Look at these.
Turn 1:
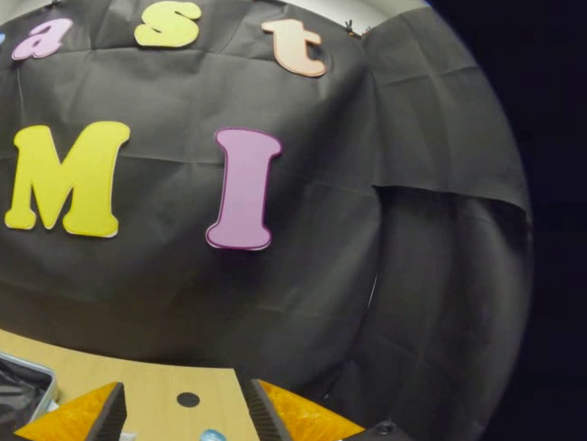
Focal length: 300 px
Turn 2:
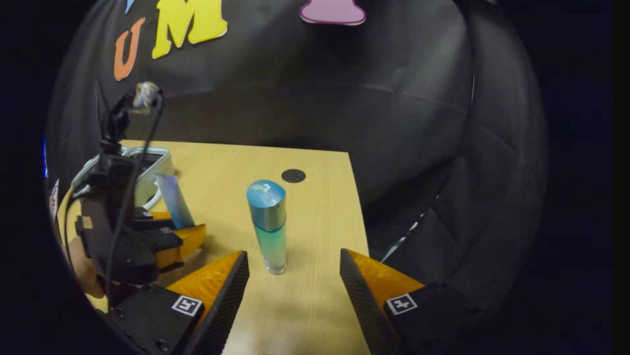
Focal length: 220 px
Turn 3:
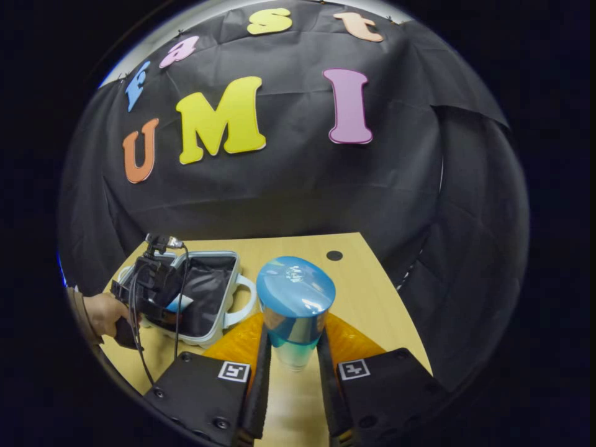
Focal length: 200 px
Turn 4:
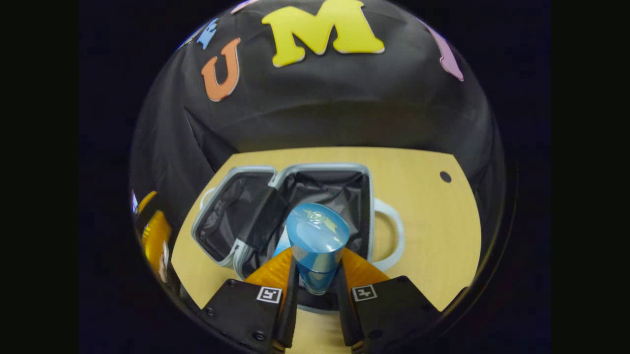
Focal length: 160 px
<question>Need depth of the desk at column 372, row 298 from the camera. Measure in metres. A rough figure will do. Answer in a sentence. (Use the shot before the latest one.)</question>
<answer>From where the picture was taken, the desk at column 372, row 298 is about 0.50 m away.</answer>
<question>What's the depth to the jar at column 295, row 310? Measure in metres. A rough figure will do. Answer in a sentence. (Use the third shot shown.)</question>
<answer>Measured from the camera, the jar at column 295, row 310 is 0.07 m away.</answer>
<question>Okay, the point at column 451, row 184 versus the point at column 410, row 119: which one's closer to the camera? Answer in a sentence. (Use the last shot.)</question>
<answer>Measured from the camera, the closer of the point at column 451, row 184 and the point at column 410, row 119 is the point at column 451, row 184.</answer>
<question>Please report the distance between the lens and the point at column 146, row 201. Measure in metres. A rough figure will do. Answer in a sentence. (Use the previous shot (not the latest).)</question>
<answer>From the lens, the point at column 146, row 201 is about 0.74 m away.</answer>
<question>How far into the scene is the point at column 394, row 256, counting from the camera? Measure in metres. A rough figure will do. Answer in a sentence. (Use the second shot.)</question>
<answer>The camera sees the point at column 394, row 256 at a depth of 1.00 m.</answer>
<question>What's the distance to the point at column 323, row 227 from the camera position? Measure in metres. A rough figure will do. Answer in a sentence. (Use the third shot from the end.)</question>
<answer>The point at column 323, row 227 lies at roughly 0.39 m from the camera.</answer>
